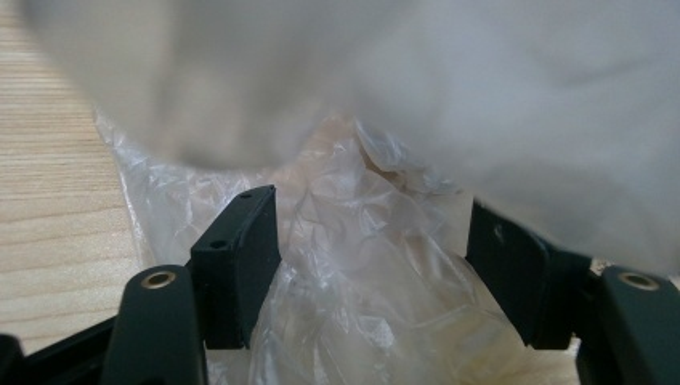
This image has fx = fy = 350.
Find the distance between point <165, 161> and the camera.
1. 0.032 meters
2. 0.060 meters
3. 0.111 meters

3

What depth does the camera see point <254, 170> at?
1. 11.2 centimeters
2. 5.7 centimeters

1

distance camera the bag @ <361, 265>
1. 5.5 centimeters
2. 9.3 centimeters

2

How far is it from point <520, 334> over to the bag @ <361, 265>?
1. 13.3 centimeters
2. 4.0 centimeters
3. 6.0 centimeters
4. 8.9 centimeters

2

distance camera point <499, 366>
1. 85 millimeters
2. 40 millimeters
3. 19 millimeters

1

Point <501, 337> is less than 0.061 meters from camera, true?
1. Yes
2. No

2

